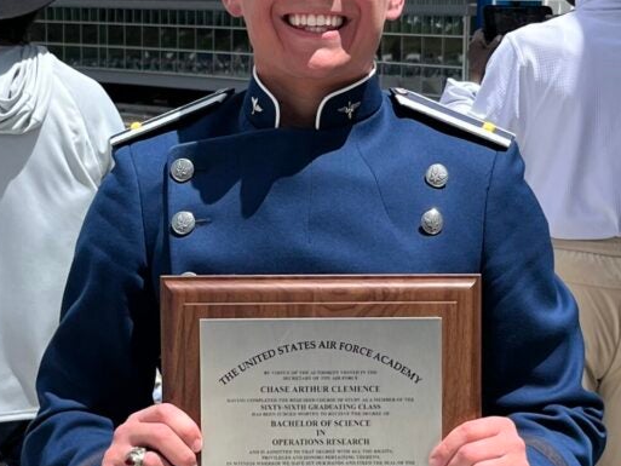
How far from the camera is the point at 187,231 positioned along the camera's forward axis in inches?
63.6

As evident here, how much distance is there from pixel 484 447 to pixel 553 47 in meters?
2.01

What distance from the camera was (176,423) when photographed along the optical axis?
4.66 ft

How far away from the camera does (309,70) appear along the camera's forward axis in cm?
161

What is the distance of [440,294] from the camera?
1448 millimetres

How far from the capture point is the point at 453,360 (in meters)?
1.45

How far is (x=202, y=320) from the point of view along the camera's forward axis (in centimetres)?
143

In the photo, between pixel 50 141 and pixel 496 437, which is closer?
pixel 496 437

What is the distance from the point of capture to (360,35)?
1635 millimetres

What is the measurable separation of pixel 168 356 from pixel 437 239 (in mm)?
359

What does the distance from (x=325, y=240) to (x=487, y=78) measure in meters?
1.79

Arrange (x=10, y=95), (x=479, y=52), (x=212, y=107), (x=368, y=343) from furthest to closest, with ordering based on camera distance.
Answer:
(x=479, y=52), (x=10, y=95), (x=212, y=107), (x=368, y=343)

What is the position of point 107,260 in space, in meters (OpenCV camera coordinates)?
(-0.23, 0.03, 1.63)

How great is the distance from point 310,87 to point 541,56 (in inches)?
68.1

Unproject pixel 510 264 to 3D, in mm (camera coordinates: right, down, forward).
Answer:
(229, 36, 1647)

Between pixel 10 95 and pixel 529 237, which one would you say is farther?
pixel 10 95

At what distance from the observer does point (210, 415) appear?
144cm

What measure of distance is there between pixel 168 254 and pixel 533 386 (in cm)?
44

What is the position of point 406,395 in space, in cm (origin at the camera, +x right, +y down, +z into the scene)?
(10, 16, 144)

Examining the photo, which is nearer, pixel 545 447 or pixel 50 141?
pixel 545 447

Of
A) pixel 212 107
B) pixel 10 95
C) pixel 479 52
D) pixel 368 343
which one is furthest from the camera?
pixel 479 52

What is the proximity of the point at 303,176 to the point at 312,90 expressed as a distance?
106 mm

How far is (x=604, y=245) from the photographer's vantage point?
128 inches
